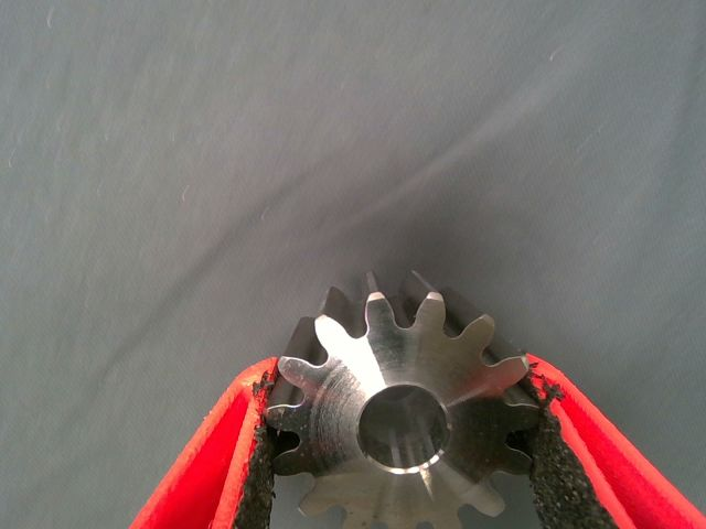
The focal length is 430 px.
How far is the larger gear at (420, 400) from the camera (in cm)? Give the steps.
Physical size ≈ 4.6 cm
Opposite edges: (273, 404), (528, 398)
Size in the image = √((528 − 273)² + (404 − 398)²) = 255 px
Depth = focal length × physical size ÷ size in the image = 430 × 4.6 ÷ 255 = 7.8 cm
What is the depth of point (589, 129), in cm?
12.3
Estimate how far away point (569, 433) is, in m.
0.07
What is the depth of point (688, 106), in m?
0.12
